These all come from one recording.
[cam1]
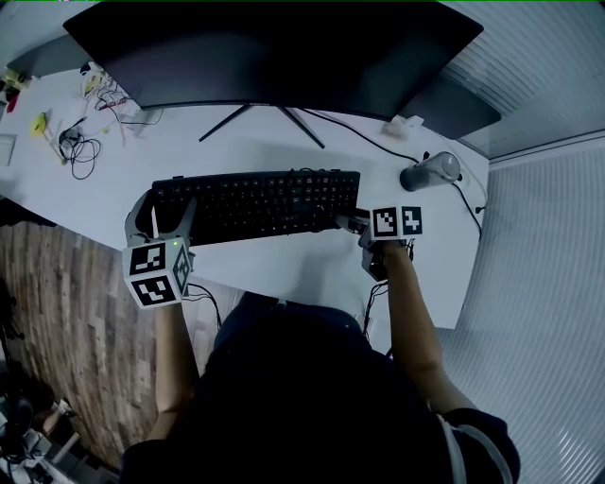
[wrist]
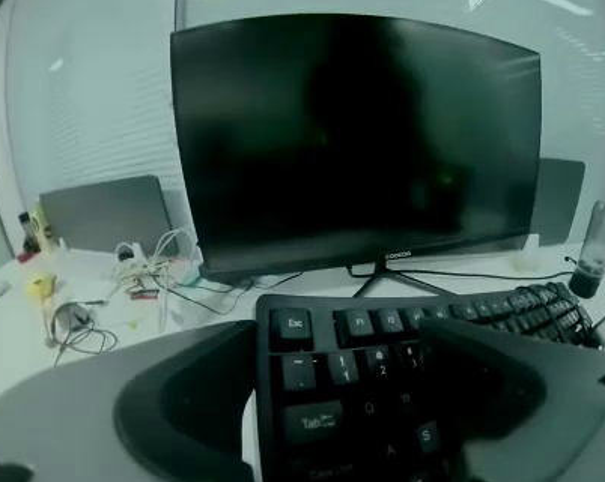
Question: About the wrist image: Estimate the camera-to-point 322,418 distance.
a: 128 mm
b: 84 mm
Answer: b

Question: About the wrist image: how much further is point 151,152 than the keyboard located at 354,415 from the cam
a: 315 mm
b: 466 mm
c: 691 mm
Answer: b

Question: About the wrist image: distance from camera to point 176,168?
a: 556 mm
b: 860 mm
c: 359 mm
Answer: a

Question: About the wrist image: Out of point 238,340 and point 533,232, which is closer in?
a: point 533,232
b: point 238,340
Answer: b

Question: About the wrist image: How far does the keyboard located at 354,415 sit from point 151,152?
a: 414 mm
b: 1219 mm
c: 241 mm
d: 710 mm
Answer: d

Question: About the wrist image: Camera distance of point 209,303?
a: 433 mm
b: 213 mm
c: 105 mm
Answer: a

